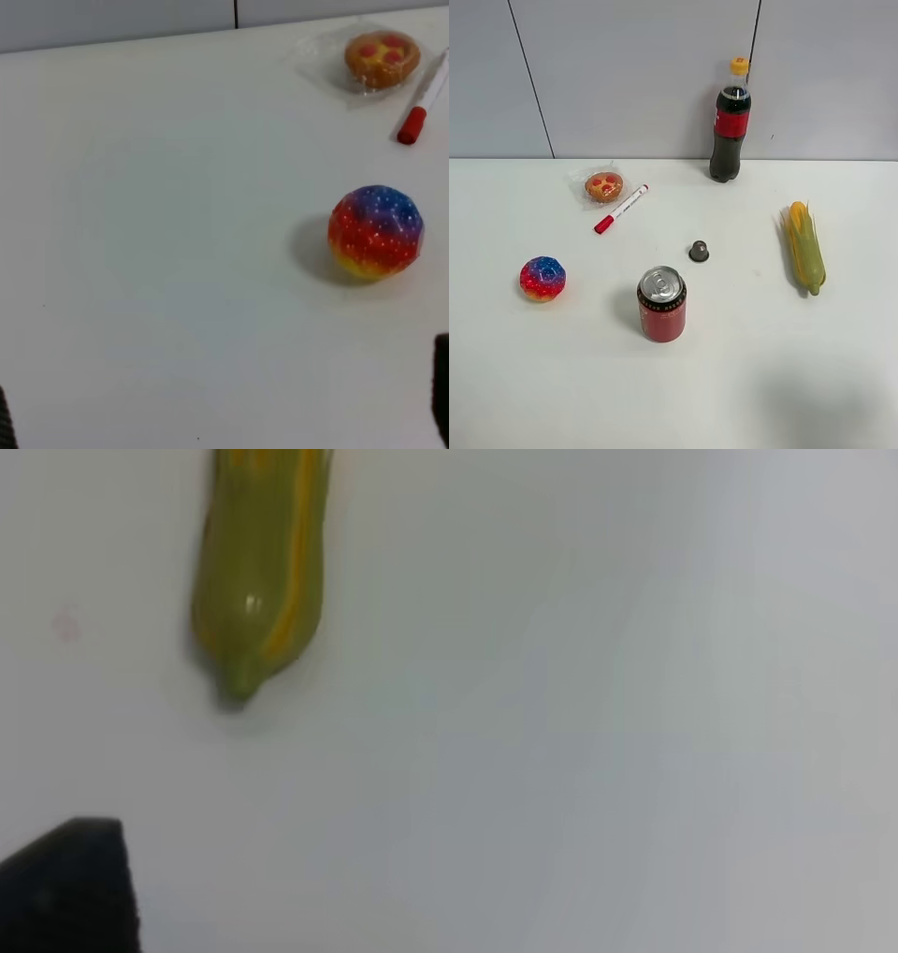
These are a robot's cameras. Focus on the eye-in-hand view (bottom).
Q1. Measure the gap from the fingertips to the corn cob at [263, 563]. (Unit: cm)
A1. 32.2 centimetres

